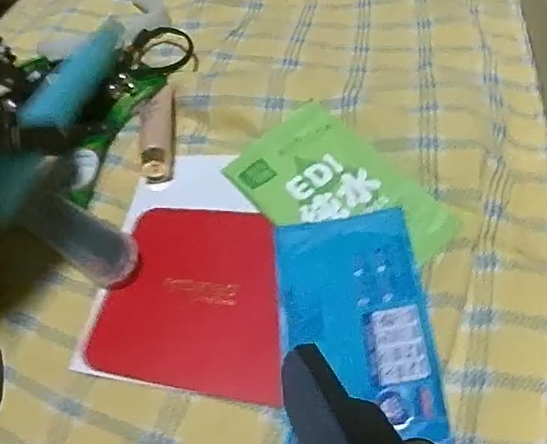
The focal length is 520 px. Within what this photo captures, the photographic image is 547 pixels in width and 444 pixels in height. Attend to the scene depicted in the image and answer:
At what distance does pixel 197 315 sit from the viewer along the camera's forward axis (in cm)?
23.5

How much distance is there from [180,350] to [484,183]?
0.17m

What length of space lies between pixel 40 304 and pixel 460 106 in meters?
0.26

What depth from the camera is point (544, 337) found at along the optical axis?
0.682ft

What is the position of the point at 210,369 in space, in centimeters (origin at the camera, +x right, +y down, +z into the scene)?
(-2.6, 6.4, 21.8)

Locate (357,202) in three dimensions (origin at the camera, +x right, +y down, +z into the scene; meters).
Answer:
(0.043, -0.010, 0.259)

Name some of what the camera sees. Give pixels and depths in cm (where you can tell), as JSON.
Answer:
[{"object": "red card", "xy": [195, 309], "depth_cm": 23.7}, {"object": "beige tube", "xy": [158, 141], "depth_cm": 29.7}, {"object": "green packet", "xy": [329, 179], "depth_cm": 27.0}, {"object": "clear tube", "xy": [87, 233]}, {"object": "blue packet", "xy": [362, 317], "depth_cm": 21.8}, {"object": "yellow checked cloth", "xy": [404, 58], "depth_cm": 33.2}]

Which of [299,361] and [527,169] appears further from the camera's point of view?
[527,169]

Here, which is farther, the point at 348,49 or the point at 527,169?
the point at 348,49

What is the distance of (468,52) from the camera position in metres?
0.33

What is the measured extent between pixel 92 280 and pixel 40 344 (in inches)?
1.69

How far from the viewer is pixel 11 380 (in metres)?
0.22

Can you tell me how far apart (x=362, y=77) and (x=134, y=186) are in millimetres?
161

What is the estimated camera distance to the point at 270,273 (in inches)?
9.61

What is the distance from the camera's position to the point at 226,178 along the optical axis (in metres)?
0.29

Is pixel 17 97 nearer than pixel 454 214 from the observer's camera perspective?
No

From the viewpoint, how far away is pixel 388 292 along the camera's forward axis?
0.732ft

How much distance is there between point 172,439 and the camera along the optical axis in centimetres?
20.1
